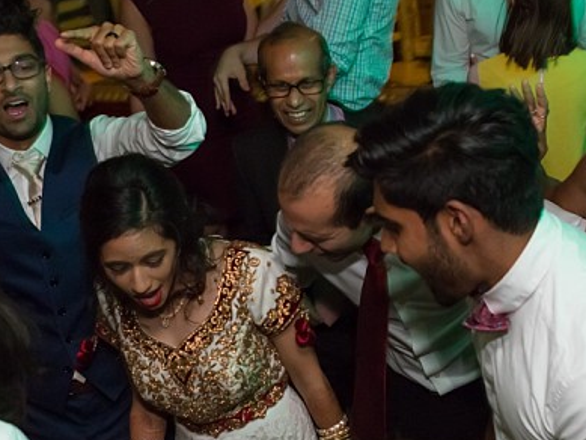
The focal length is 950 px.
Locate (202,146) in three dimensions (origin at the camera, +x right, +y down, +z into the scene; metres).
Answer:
(-0.29, -0.23, 3.04)

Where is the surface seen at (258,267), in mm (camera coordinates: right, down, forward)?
(-69, 96, 1948)

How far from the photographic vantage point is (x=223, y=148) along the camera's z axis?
3.04 m

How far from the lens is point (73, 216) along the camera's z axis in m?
2.07

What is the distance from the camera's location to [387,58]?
117 inches

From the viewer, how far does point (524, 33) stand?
2761mm

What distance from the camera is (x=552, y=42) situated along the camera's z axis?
275cm

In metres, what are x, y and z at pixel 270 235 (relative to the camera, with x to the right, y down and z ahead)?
(-0.06, 0.04, 2.53)

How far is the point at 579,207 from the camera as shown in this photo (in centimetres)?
218

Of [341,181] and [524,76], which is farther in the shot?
[524,76]

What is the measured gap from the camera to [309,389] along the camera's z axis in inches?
78.9

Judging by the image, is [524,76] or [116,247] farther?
[524,76]

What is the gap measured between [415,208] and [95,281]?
2.75 feet

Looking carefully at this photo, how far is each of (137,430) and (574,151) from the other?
5.01ft

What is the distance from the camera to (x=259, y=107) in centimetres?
350

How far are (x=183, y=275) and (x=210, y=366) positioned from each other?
0.19 m

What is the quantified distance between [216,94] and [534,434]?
5.68ft

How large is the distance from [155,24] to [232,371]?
1.57m

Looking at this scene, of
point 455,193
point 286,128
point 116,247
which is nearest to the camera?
point 455,193

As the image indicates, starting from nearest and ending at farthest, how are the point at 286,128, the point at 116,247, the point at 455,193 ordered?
the point at 455,193
the point at 116,247
the point at 286,128

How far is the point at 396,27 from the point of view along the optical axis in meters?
5.98

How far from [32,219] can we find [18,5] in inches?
18.9

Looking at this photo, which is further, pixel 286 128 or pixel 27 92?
pixel 286 128
